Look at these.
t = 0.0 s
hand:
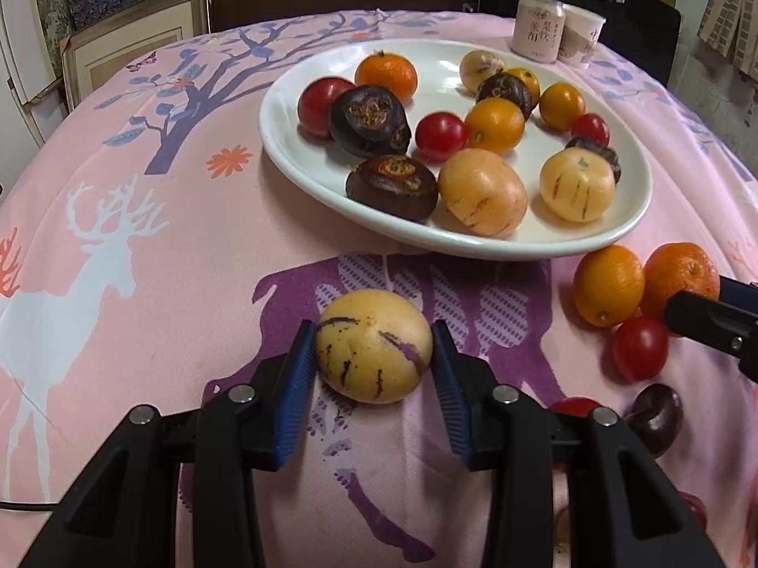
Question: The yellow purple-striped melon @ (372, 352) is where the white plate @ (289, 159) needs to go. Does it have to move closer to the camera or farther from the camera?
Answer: closer

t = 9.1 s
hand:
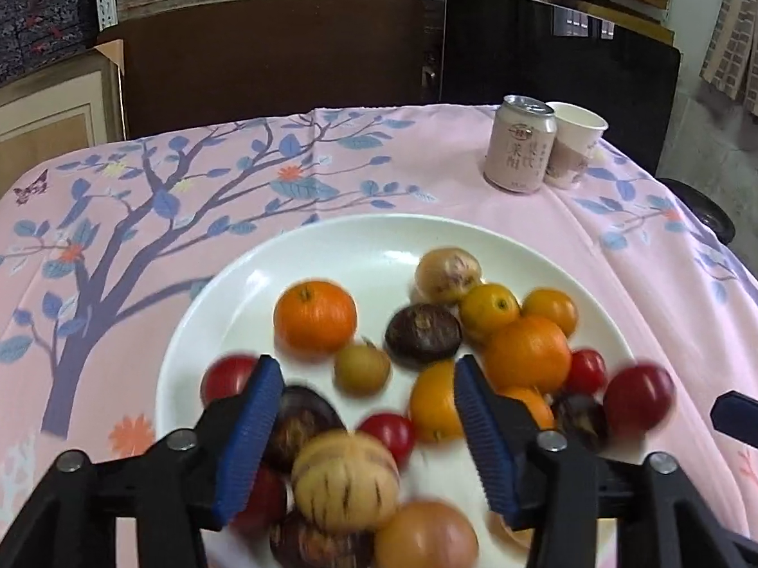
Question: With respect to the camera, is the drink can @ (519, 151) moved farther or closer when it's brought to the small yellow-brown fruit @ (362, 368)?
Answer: closer

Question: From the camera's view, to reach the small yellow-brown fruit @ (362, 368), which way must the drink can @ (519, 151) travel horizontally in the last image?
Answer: left

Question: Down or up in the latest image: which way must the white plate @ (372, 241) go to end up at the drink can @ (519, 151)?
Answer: up

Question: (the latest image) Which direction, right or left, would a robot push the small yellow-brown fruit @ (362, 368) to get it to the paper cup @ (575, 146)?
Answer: right

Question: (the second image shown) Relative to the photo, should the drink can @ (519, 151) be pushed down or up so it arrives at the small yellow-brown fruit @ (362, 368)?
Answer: down

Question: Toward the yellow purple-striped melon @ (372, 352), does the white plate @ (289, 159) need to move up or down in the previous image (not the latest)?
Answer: down

